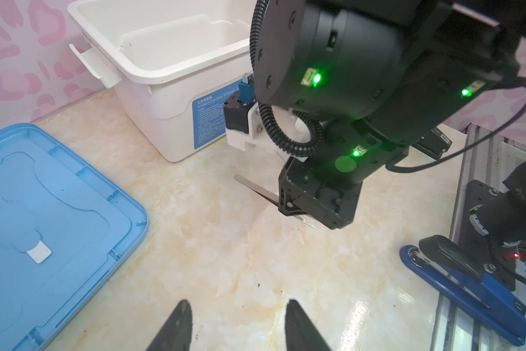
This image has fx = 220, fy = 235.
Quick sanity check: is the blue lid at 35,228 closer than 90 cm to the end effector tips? yes
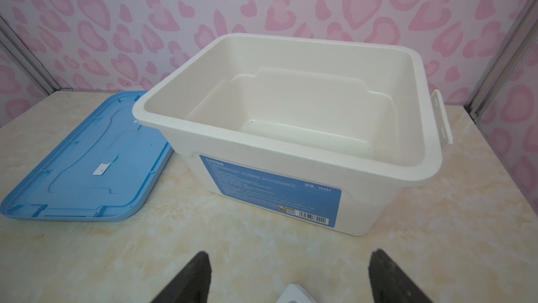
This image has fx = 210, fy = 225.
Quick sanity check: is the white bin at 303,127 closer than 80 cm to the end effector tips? yes
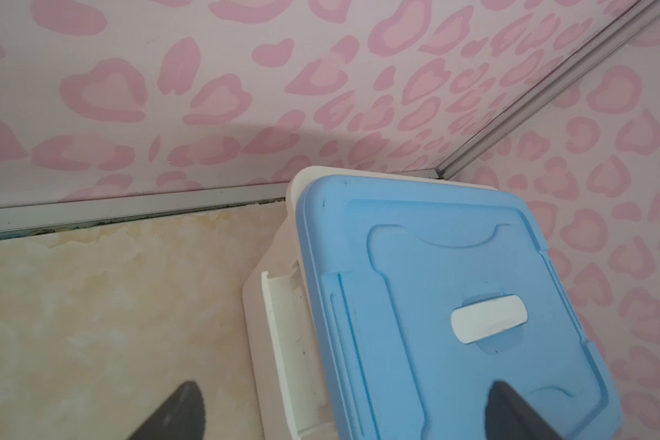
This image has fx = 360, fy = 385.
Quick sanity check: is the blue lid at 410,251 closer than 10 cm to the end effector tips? no
